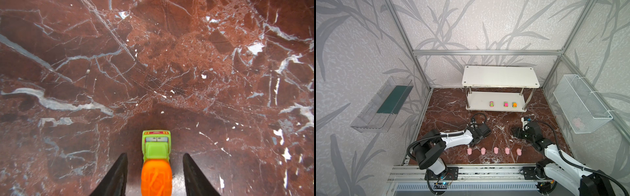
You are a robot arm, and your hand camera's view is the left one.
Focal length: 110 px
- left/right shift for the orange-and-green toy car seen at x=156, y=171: right: 0.1cm
